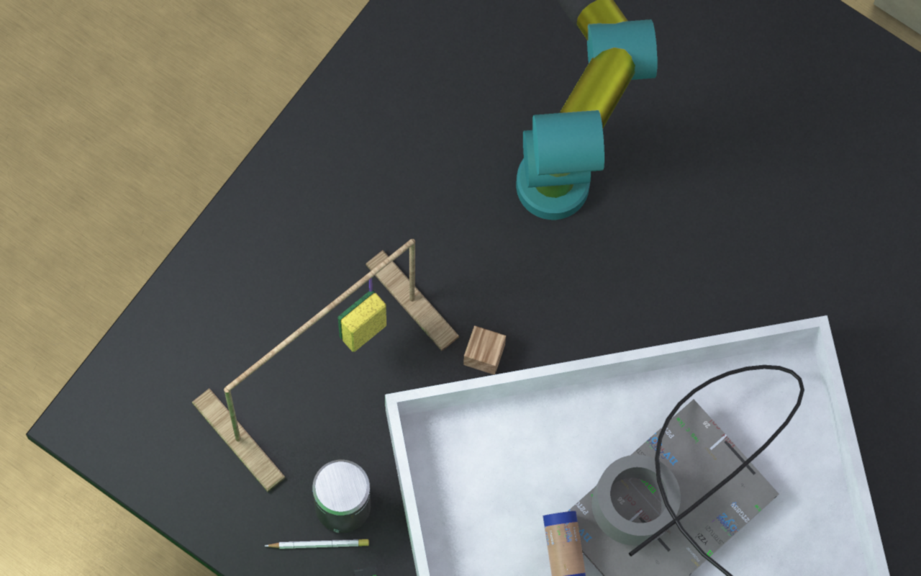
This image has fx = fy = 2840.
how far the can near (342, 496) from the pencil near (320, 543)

Around 11 cm.

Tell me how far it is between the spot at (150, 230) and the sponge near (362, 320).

Around 105 cm.

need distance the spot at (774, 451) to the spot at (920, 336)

Around 26 cm.

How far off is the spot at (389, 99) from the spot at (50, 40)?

Around 97 cm.

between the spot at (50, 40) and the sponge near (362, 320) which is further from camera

The spot at (50, 40).

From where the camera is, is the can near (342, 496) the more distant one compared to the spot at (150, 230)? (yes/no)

No.

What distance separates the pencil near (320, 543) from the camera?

Around 376 cm.

